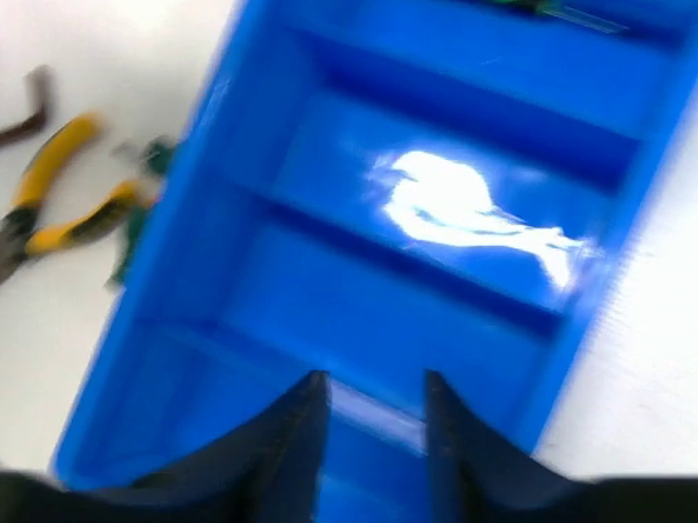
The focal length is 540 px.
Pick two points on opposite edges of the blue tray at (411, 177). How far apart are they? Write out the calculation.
Physical size: about 19.5 cm
Opposite edges: (176, 165), (580, 340)
Size in the image = sqrt((580 - 176)^2 + (340 - 165)^2) = 440 px
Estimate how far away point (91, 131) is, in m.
0.35
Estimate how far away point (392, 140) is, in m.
0.31
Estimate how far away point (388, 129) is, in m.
0.31
